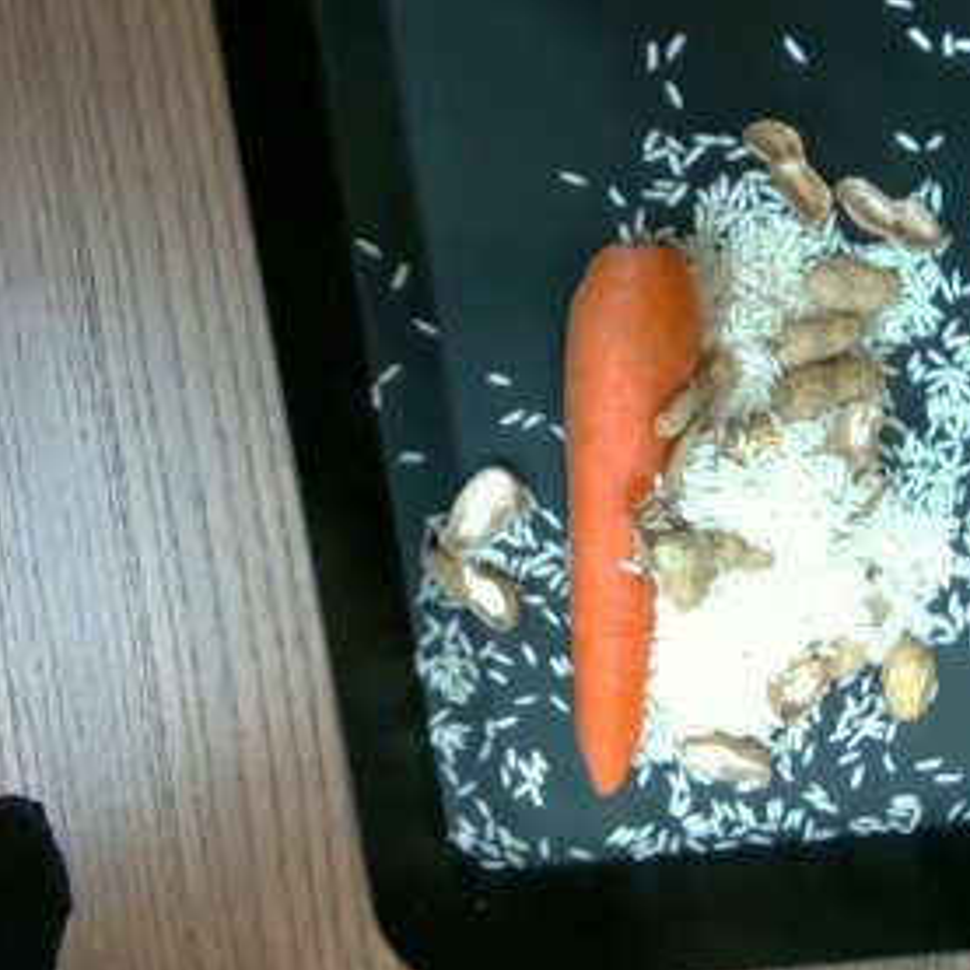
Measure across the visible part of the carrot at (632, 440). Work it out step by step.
True size ~ 12.8 cm
Opposite edges: (632, 246), (632, 761)
Size in the image = 761 - 246 = 515 px
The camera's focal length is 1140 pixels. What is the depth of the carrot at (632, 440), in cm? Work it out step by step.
Depth = focal length * true size / size in the image = 1140 * 12.8 / 515 = 28.3 cm
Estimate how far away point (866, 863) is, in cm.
29.9
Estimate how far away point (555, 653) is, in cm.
29.4
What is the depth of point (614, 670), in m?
0.278
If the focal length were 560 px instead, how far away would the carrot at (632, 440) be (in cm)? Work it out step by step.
Depth = focal length * true size / size in the image = 560 * 12.8 / 515 = 13.9 cm
